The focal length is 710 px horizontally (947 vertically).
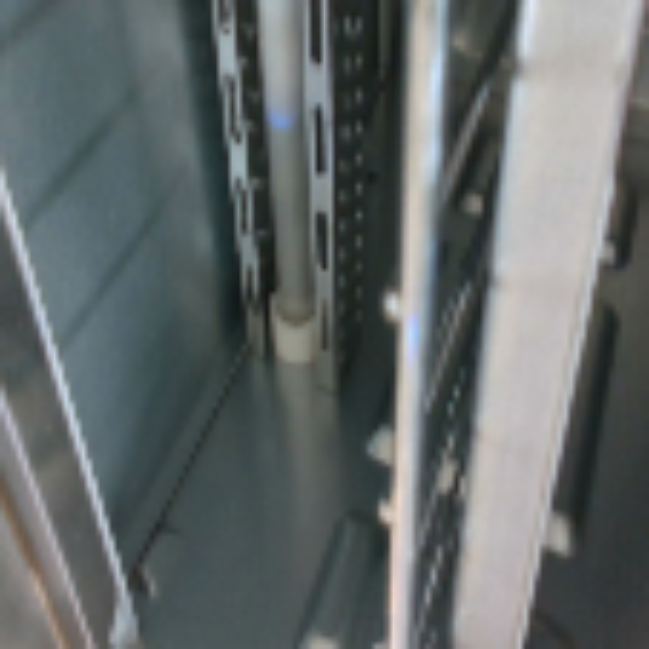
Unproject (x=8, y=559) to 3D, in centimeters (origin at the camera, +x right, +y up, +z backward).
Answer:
(-6.1, -3.4, -13.9)

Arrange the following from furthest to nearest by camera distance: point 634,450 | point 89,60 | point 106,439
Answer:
1. point 634,450
2. point 106,439
3. point 89,60

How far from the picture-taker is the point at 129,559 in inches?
7.41

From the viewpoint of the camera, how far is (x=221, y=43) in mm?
179

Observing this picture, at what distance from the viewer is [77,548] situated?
0.15m

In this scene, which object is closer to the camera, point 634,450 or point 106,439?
point 106,439

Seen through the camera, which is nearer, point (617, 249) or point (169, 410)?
point (169, 410)

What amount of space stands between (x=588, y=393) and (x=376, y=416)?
0.218 feet

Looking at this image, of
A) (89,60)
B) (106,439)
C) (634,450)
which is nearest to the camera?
(89,60)

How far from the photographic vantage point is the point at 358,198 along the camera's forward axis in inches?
7.87

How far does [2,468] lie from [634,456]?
16.9 cm

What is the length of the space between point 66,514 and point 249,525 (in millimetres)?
64

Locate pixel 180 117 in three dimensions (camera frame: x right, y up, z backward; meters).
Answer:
(-0.035, 0.038, -0.175)

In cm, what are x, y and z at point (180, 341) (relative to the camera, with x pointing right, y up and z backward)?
(-4.0, -0.4, -19.6)

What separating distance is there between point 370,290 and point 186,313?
70 millimetres

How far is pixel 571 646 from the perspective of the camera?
0.18 metres

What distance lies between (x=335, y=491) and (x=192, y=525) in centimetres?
4.1

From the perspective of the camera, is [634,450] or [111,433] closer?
[111,433]

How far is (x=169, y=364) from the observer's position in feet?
0.63

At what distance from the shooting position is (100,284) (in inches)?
6.12

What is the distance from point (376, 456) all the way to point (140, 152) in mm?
89

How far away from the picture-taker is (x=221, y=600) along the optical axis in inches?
7.30

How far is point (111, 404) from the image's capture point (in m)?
0.17
